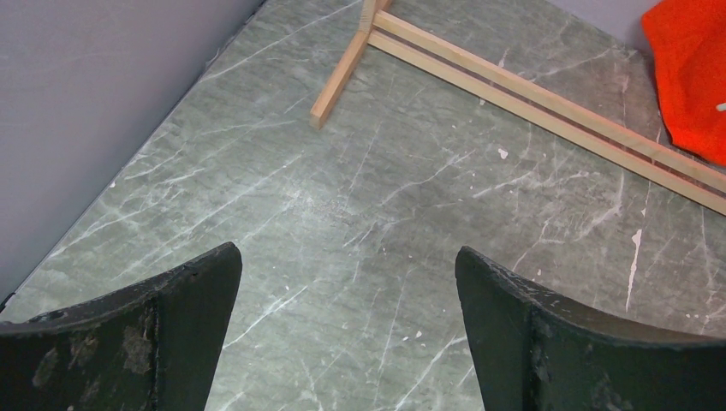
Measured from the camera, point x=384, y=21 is 39.8 cm away.
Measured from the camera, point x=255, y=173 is 36.0 cm away.
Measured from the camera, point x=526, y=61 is 47.2 cm away.
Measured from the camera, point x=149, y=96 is 35.3 cm away.
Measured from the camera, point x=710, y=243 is 42.6 cm away.
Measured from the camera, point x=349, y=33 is 43.7 cm away.
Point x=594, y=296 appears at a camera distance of 37.8 cm.
